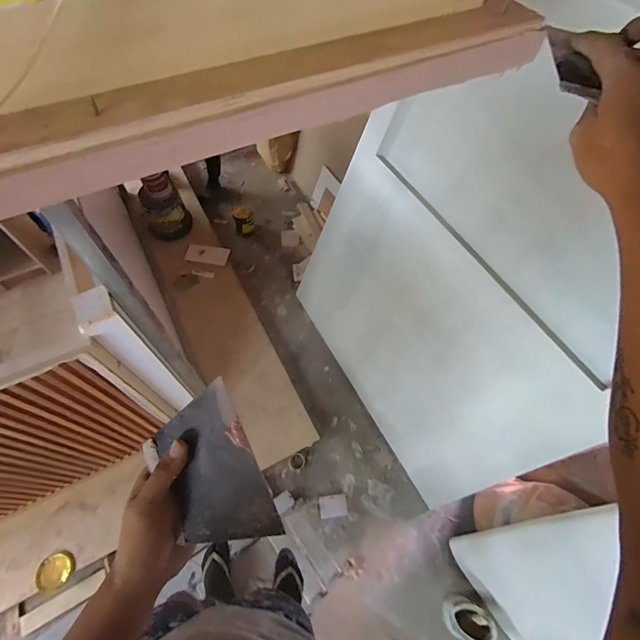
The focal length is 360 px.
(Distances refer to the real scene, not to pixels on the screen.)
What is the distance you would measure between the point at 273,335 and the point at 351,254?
0.845 m

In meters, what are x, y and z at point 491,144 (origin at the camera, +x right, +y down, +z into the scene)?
(0.644, -0.657, 1.335)

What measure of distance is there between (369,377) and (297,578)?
112.0cm

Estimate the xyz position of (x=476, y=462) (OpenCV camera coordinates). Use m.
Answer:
(0.760, 0.692, 1.734)

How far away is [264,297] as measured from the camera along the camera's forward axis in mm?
2623

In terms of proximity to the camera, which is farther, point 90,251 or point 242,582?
point 242,582

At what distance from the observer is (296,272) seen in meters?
2.673

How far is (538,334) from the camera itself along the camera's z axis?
1390 millimetres

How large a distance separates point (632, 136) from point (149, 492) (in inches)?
18.58

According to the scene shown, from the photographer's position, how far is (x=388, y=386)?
207.9 centimetres

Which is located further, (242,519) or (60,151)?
(242,519)

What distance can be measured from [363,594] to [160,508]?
196.5 centimetres

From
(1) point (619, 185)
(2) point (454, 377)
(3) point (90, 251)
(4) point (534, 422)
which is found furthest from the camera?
(2) point (454, 377)

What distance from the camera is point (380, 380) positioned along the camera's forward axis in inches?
83.05

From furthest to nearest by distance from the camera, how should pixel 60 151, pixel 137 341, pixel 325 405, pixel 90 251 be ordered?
pixel 325 405, pixel 137 341, pixel 90 251, pixel 60 151

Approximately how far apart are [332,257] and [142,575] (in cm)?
191.7

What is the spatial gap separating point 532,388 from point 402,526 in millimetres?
1062

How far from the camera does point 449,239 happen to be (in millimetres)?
1616

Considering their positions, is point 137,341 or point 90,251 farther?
point 137,341

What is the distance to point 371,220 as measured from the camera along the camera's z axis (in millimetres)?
1875

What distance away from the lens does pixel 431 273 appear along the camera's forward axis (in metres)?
1.746

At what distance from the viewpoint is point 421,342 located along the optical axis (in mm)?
1880

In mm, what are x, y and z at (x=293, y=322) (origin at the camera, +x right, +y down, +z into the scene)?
(-189, 17, 2524)
